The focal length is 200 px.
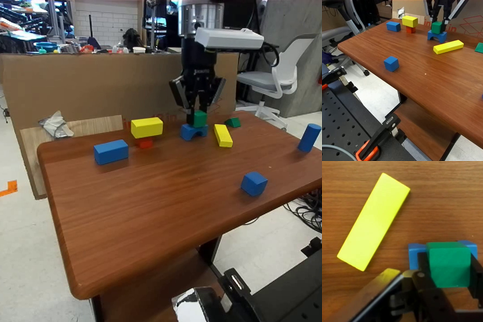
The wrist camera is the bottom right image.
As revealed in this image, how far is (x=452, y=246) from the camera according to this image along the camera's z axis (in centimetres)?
15.1

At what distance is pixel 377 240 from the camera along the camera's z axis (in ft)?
0.629

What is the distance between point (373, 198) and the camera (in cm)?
18.6

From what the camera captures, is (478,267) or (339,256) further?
(339,256)

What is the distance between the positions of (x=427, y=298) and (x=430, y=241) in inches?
4.45

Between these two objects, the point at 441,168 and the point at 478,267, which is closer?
the point at 478,267

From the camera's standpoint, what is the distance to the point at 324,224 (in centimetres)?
20.6

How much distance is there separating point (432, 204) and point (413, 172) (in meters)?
0.035

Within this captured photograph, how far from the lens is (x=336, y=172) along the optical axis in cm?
19.8

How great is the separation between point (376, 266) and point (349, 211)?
62 millimetres

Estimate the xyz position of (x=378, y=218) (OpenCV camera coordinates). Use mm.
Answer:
(-23, -22, 189)

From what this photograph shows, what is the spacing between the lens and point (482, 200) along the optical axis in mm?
196

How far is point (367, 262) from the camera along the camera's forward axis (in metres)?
0.195

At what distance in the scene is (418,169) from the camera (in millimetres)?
195

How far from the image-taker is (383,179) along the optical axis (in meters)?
0.183

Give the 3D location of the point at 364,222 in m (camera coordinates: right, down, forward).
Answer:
(-0.035, -0.017, 0.190)

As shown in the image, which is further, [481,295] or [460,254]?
[460,254]

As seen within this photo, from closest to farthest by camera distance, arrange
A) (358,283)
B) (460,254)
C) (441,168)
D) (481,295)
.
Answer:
(481,295) → (460,254) → (441,168) → (358,283)

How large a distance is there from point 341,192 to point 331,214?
2.3 centimetres

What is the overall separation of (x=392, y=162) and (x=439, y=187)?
51mm

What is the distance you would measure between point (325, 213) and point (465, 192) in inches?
5.50

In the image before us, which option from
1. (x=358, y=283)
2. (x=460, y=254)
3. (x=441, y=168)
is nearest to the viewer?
(x=460, y=254)

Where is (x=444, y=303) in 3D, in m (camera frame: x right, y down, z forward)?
(0.019, 0.028, 0.090)
